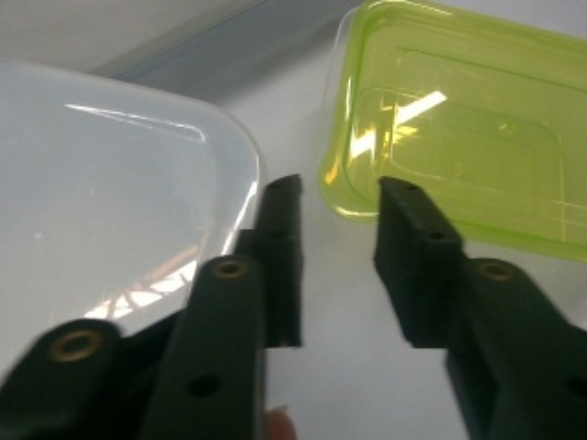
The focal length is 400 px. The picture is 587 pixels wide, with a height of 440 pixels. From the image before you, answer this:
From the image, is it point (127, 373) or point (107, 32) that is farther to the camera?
point (107, 32)

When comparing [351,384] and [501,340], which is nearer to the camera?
[501,340]

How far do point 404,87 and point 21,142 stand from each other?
165 mm

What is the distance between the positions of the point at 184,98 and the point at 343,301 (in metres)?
0.11

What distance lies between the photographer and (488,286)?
7.2 centimetres

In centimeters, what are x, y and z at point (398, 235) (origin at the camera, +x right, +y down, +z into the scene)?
(2.6, 0.4, 9.5)

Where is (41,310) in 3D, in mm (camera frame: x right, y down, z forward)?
(-73, 26, 118)

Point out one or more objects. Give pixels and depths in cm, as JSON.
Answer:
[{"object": "green-lidded box", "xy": [510, 138], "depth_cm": 20.3}, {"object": "white box", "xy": [63, 184], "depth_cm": 12.9}]

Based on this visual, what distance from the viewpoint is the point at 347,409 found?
0.17 m

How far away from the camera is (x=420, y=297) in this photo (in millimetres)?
85

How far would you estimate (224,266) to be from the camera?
0.08 metres

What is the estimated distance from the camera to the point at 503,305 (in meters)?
0.07

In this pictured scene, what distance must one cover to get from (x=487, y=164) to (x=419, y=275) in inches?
5.61

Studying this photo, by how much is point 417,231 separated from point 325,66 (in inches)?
6.60

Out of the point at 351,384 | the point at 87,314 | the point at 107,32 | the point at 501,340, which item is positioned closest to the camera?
the point at 501,340

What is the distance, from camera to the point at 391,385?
0.18m

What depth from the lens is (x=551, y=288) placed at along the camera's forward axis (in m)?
0.20

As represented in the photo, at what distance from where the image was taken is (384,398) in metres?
0.18
